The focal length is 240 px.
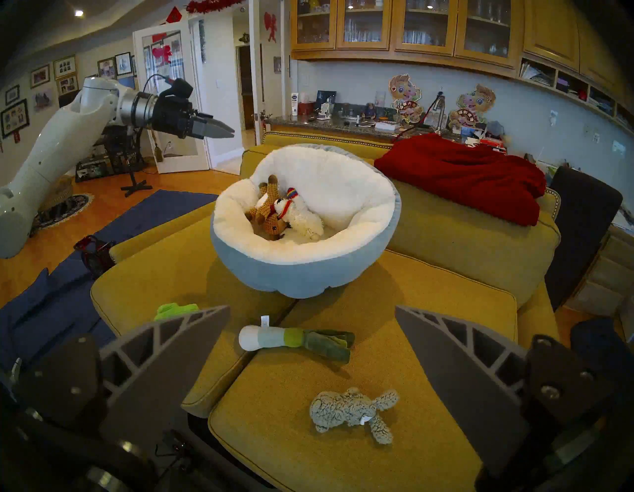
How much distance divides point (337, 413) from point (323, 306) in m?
0.266

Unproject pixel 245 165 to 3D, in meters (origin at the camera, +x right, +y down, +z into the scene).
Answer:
(-0.331, -0.384, 1.153)

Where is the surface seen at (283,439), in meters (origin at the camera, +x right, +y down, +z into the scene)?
(-0.051, 0.344, 0.383)

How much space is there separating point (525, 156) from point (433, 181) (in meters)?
1.578

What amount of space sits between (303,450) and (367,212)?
0.496 metres

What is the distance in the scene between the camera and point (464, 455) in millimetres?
331

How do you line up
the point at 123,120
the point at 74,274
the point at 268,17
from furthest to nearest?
the point at 268,17, the point at 74,274, the point at 123,120

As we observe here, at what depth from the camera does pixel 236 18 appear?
299.5 cm

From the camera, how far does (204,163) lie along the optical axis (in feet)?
11.445

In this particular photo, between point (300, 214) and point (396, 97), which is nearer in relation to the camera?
point (300, 214)

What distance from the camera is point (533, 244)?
632mm

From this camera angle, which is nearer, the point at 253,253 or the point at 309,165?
the point at 253,253

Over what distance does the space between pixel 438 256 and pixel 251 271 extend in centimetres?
60.1

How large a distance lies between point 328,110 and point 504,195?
1651 mm

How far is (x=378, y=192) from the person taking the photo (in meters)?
0.557

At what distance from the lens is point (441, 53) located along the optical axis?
1.359 meters

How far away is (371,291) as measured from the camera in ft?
2.110

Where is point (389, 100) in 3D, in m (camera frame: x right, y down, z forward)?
(0.655, -1.230, 1.948)

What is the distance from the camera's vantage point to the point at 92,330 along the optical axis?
1.191m

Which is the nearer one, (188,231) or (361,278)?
(361,278)

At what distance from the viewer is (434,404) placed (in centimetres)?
41.1

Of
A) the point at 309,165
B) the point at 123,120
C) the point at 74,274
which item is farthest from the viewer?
the point at 74,274

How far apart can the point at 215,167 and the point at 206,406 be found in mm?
3731
